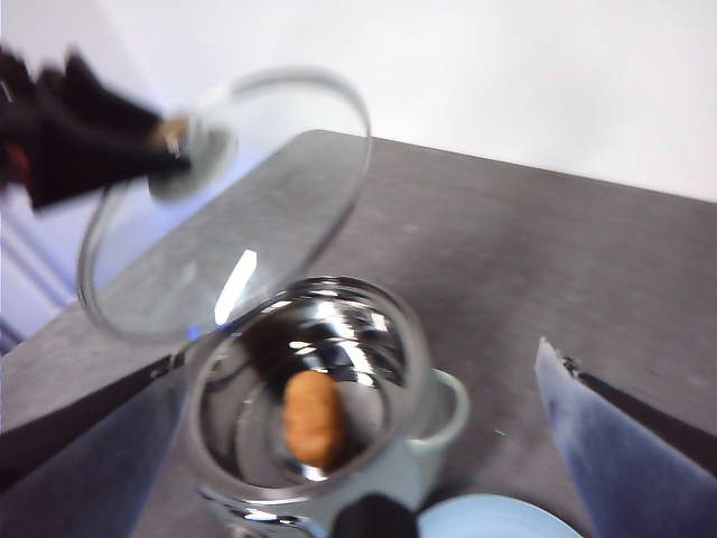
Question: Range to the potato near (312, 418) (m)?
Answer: Around 0.459 m.

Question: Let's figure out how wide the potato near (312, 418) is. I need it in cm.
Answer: Looks like 5.8 cm.

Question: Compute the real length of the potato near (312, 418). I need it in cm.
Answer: 9.0 cm.

